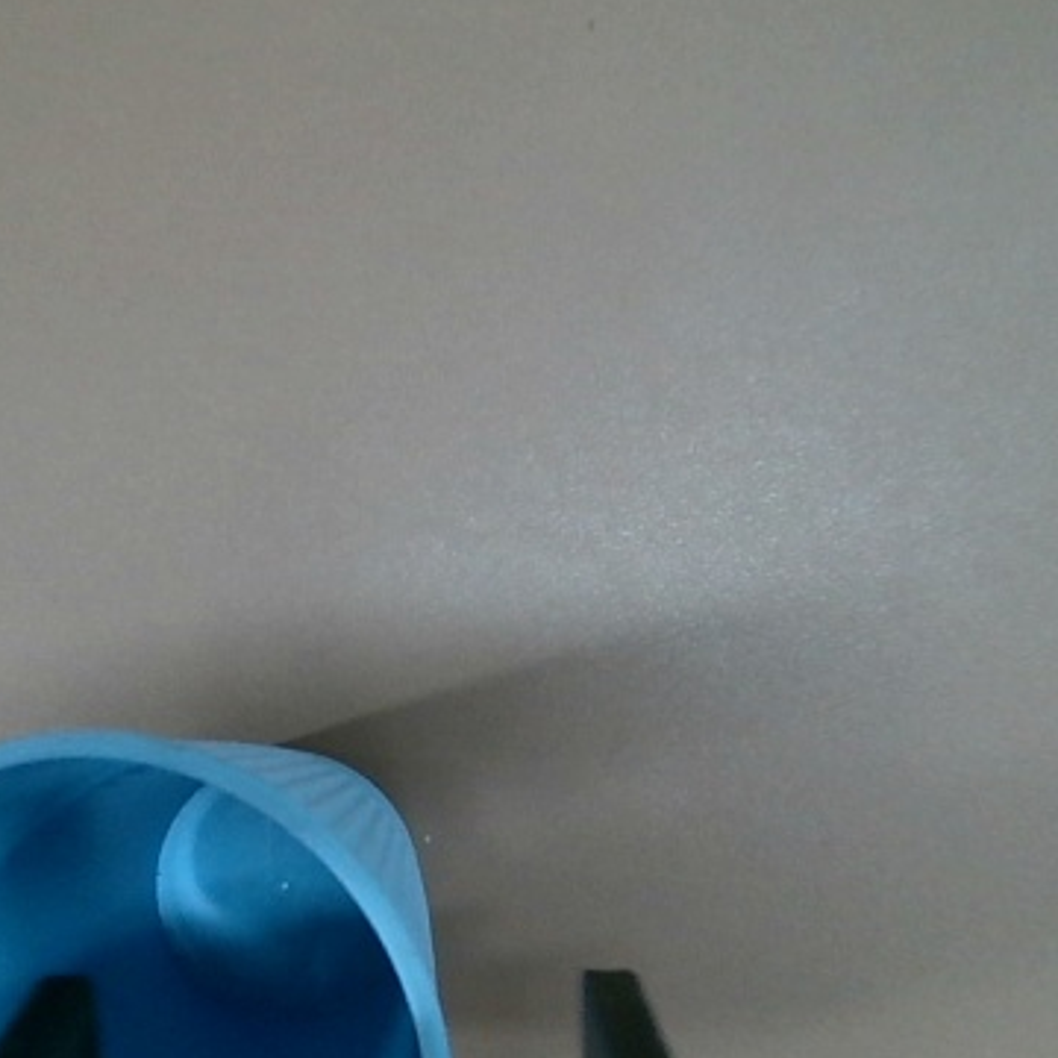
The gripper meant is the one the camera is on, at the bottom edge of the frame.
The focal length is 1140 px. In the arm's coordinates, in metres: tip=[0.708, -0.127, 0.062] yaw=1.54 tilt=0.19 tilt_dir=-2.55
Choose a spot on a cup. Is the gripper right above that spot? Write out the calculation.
Cup: pixel (233, 891)
Going straight down, the gripper lands at: (397, 904)
Gap right in the picture: about -0.034 m
Gap up in the picture: about 0.004 m
Picture right, in the arm's axes = (cos(yaw), sin(yaw)) = (cos(1.54), sin(1.54)) = (0.031, 1.000)
Picture up, in the arm's axes = (-sin(yaw), cos(yaw)) = (-1.000, 0.031)
Move = gap right * picture right + gap up * picture up = -0.034 * (0.031, 1.000) + 0.004 * (-1.000, 0.031) = (-0.005, -0.034) m
Target = tip + move = (0.708, -0.127) + (-0.005, -0.034) = (0.703, -0.161) m
Distance to move = sqrt((-0.005)^2 + (-0.034)^2) = 0.034 m
Lined up (within 0.02 m)? 0.034 >= 0.02, so no
